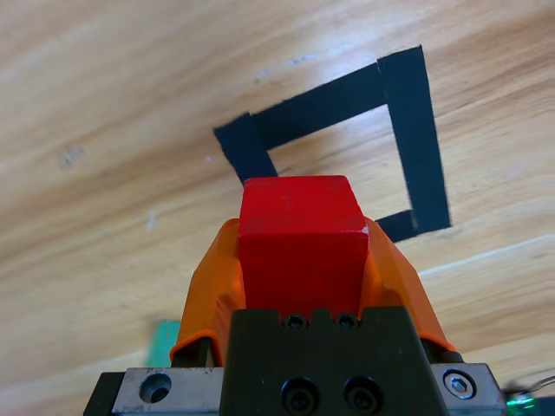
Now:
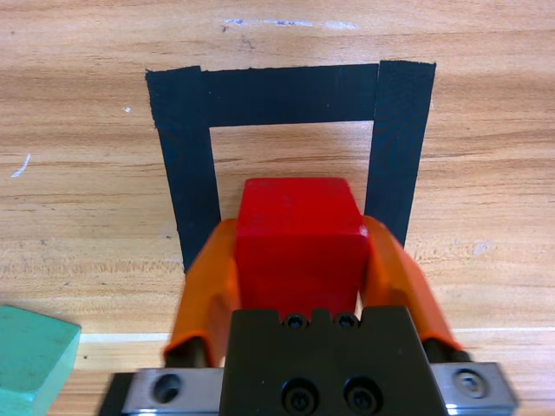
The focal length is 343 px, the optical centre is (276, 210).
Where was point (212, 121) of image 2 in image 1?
[266, 146]
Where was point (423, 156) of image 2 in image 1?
[436, 116]
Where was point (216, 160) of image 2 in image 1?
[279, 172]
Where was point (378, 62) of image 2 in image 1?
[376, 61]
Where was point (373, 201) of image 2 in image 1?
[408, 162]
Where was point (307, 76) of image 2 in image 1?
[326, 91]
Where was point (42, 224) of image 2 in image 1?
[172, 256]
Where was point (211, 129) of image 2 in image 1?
[268, 152]
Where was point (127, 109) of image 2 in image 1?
[208, 159]
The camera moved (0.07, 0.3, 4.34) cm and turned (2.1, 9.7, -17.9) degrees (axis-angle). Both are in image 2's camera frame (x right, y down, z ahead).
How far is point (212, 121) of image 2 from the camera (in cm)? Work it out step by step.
Match in image 1: (266, 146)
Lens distortion: small
With the camera's turn undone = (266, 146) rotated by (-2.1, -9.7, 17.9) degrees = (227, 149)
Disparity in y = 149 - 121 = 28 px
Pixels from centre = 149 - 210 = -61 px
Depth = (focal length · move down - pixels from centre · move ahead) / disparity = (343 · 0.3 - (-61) · 4.34) / 28 = (102.9 - (-264.74)) / 28 = 367.64 / 28 = 13.1 cm
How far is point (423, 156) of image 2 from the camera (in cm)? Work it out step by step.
Match in image 1: (436, 116)
Lens distortion: small
With the camera's turn undone = (436, 116) rotated by (-2.1, -9.7, 17.9) degrees = (387, 176)
Disparity in x = 387 - 423 = -36 px
Pixels from centre = 387 - 276 = 111 px
Depth = (focal length · move right - pixels from centre · move ahead) / disparity = (343 · 0.07 - 111 · 4.34) / (-36) = (24.01 - 481.74) / (-36) = -457.73 / (-36) = 12.7 cm
